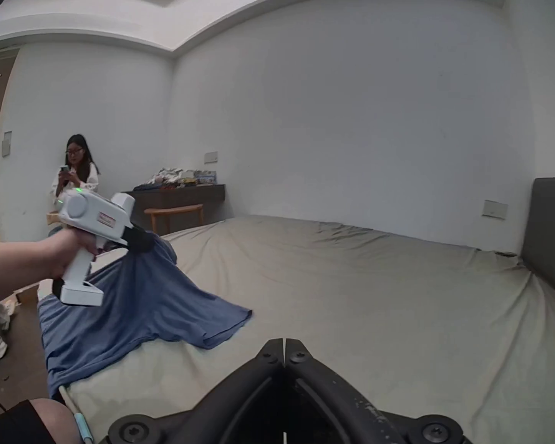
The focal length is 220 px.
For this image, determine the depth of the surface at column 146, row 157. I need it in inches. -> 80.6 in
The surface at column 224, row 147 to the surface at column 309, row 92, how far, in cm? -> 84.8 cm
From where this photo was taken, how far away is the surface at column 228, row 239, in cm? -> 105.3 cm
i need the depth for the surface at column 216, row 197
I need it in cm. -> 179.2 cm
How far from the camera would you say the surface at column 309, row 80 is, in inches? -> 52.0 in
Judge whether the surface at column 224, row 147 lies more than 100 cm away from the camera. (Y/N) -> Y
